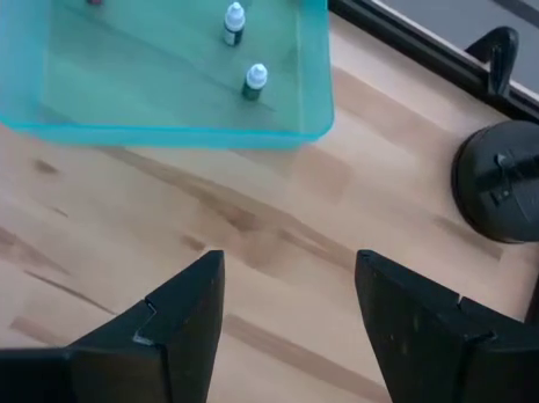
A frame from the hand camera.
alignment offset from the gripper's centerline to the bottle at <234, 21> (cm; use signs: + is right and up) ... [-3.6, 9.2]
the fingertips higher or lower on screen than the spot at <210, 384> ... higher
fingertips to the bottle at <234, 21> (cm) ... 29.2
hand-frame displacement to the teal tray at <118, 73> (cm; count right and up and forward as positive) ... [-14.4, 4.8, 27.2]
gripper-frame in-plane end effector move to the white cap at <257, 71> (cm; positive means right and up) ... [-1.5, 5.0]
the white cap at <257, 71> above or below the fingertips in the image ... above
